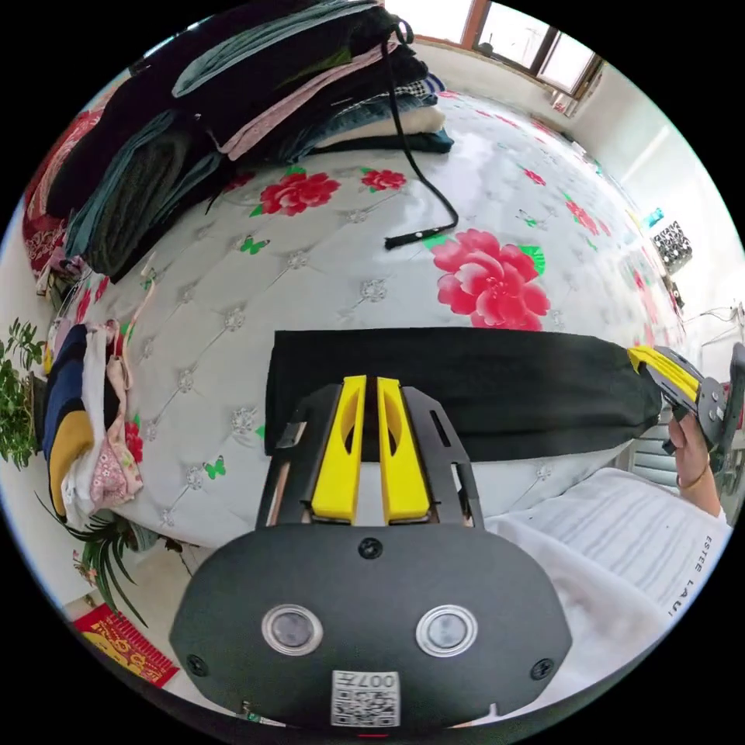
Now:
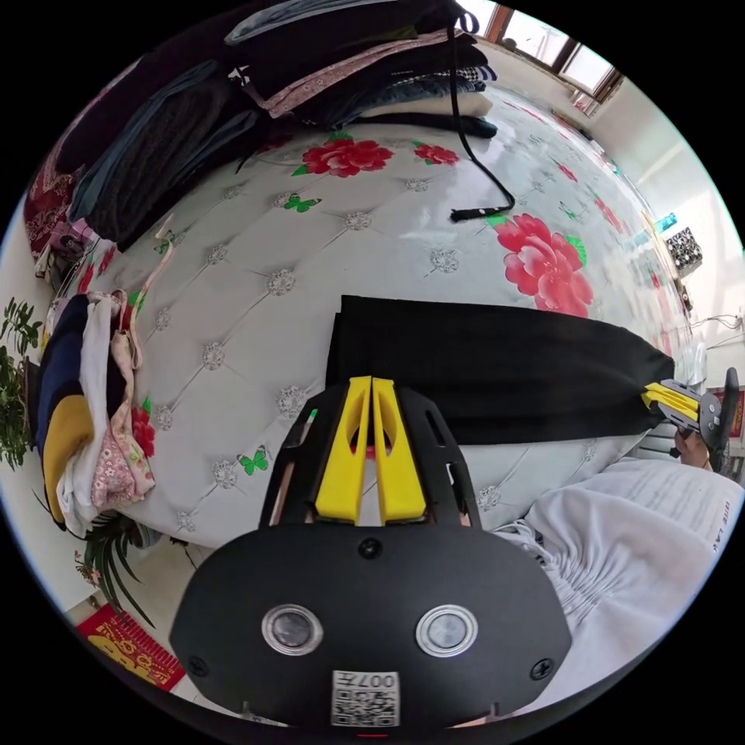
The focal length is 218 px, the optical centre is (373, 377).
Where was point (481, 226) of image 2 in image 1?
[418, 249]
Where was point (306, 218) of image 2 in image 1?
[255, 260]
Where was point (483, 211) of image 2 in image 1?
[421, 234]
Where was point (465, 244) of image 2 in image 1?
[397, 270]
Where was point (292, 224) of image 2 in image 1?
[244, 267]
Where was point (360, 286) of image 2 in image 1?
[294, 321]
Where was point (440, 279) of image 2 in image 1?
[367, 309]
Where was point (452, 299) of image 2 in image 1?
[376, 328]
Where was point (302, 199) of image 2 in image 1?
[255, 240]
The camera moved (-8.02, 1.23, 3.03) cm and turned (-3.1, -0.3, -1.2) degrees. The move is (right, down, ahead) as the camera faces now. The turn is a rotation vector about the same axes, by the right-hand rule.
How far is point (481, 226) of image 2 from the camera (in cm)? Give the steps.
Match in image 1: (418, 249)
Lens distortion: too large to triangulate
Estimated depth ≈ 23.4 cm
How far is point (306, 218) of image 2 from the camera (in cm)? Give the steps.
Match in image 1: (255, 260)
Lens distortion: too large to triangulate
Estimated depth ≈ 22.7 cm
